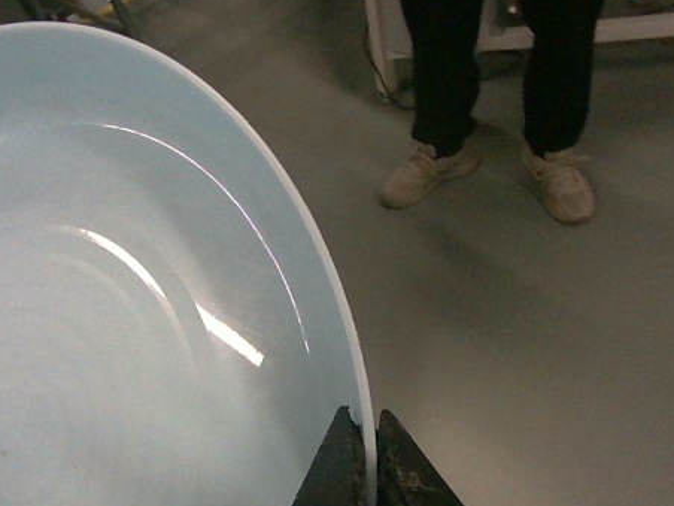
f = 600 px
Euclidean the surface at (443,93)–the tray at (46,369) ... 124.9 centimeters
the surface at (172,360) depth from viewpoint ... 11.9 centimeters
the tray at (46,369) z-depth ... 13.0 centimeters
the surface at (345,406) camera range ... 8.9 centimeters
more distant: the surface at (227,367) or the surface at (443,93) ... the surface at (443,93)
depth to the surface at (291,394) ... 10.4 centimeters
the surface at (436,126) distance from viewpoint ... 136.6 centimeters
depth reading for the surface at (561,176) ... 135.2 centimeters
